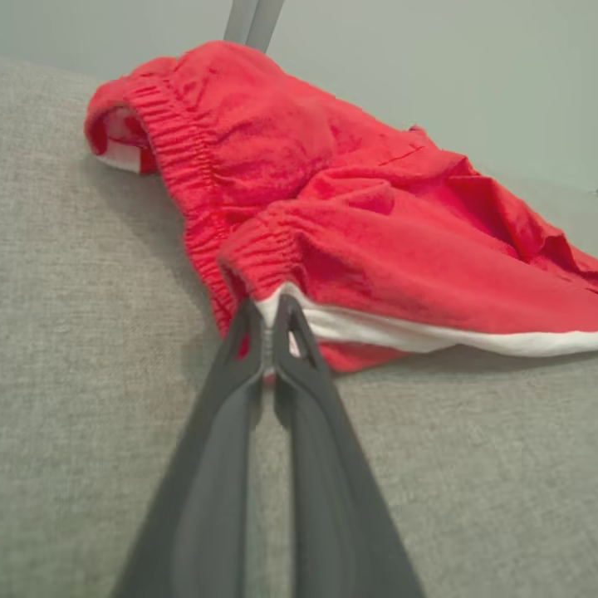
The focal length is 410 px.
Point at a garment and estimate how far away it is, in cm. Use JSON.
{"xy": [345, 217], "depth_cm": 12.8}
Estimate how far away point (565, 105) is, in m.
0.756
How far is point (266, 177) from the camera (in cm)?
14.6
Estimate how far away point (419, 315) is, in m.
0.136
